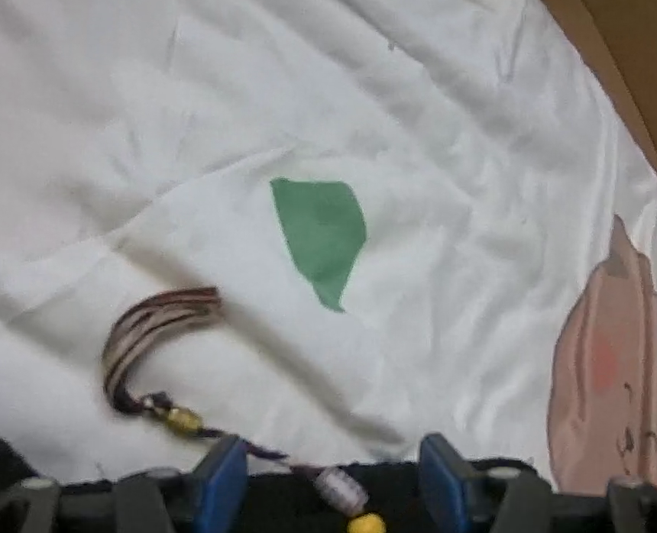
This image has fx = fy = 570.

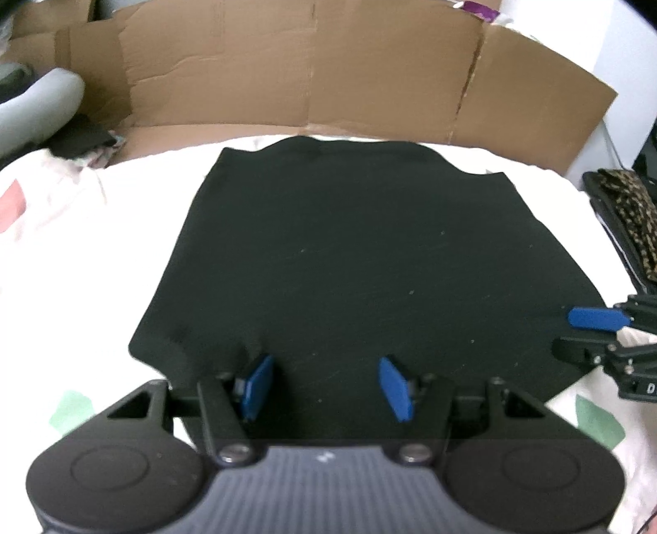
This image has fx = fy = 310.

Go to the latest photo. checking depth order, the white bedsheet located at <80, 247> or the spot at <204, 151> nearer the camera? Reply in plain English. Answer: Pretty sure it's the white bedsheet located at <80, 247>.
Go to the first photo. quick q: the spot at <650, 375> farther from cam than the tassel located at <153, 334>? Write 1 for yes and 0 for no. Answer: 1
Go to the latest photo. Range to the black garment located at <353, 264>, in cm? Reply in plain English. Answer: About 19.2 centimeters.
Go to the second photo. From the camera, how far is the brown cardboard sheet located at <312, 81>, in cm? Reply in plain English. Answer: 35.1 centimeters.
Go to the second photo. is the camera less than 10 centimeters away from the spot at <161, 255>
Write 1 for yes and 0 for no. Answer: 0
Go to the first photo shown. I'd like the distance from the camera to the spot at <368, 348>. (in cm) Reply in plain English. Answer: It's about 21.8 centimeters away.
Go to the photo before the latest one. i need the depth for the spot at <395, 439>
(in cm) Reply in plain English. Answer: The depth is 21.4 centimeters.
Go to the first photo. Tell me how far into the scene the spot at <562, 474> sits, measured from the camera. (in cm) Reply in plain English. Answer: It's roughly 26.4 centimeters from the lens.
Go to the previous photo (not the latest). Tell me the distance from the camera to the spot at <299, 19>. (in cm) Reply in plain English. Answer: 24.0 centimeters or so.
